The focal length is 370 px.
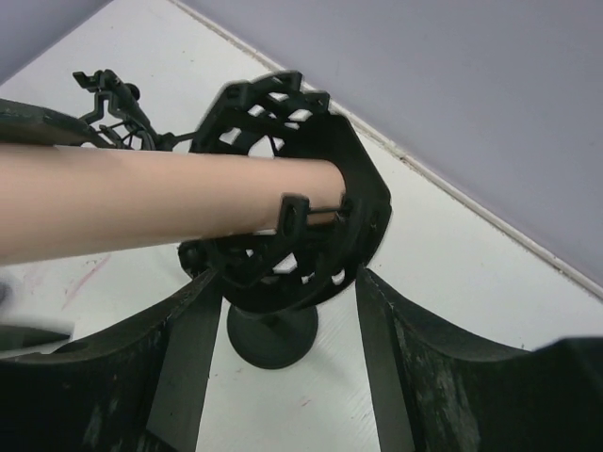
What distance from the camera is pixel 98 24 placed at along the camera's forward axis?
649 mm

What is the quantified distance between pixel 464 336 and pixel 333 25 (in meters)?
0.451

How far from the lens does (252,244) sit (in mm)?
166

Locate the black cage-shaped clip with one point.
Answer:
[363,213]

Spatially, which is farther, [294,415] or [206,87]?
[206,87]

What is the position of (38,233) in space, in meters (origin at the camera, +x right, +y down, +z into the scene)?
(-0.077, 0.001, 0.106)

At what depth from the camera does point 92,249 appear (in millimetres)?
122

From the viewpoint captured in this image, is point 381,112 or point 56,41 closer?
point 381,112

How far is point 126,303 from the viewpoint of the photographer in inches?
18.61

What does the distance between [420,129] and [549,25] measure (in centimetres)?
20.2

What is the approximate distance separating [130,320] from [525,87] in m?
0.370

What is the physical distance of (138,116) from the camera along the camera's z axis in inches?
14.07

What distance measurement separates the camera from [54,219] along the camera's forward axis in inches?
4.22

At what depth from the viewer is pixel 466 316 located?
17.15 inches

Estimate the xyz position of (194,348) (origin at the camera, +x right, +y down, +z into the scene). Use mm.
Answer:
(-33, 36, 109)

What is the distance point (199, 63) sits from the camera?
0.600 meters

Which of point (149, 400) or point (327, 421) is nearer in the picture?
point (149, 400)

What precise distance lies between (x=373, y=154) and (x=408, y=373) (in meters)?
0.470
